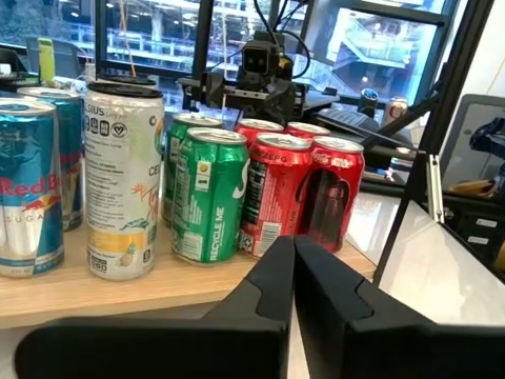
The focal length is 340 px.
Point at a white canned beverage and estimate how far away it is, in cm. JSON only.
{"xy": [124, 106], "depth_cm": 23.1}
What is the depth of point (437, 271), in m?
0.48
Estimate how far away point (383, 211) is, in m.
0.67
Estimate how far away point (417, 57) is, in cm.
341.5
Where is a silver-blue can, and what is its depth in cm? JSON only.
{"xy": [14, 122], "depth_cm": 22.5}
